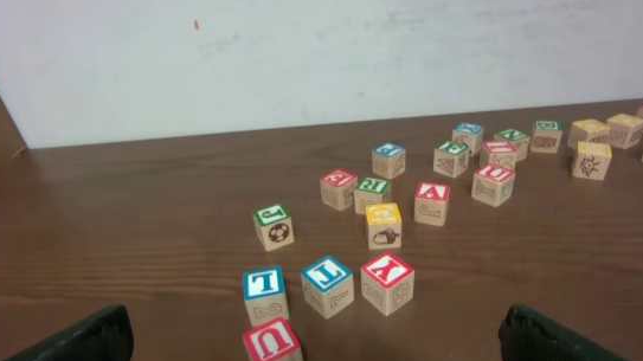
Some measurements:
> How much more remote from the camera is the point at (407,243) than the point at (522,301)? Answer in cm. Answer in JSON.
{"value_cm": 6.8}
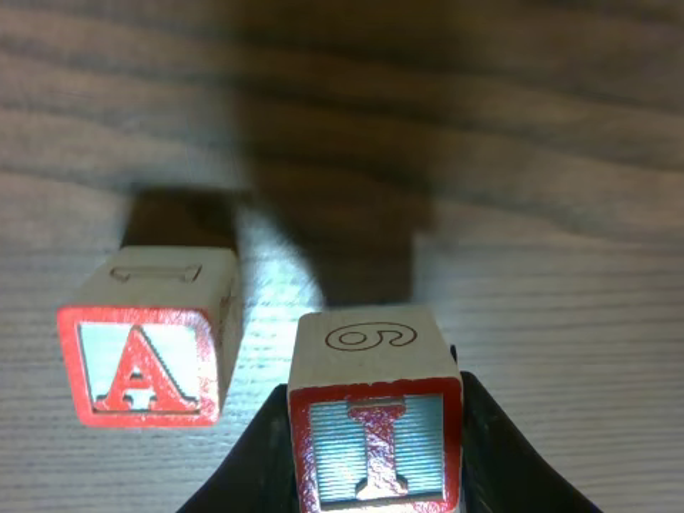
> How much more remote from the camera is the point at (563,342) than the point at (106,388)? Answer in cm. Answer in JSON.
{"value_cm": 3.6}
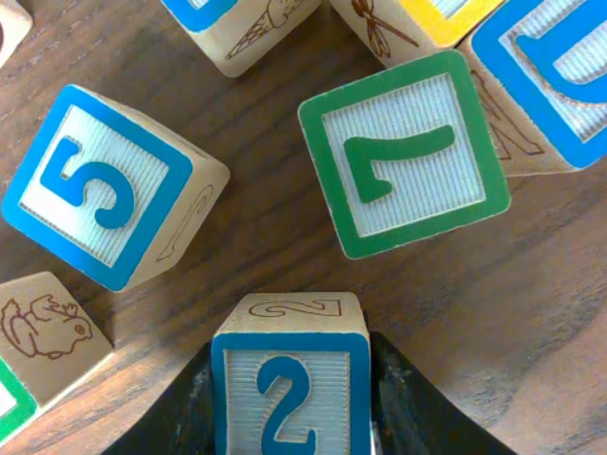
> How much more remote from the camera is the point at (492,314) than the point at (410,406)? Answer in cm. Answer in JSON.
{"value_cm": 4.0}
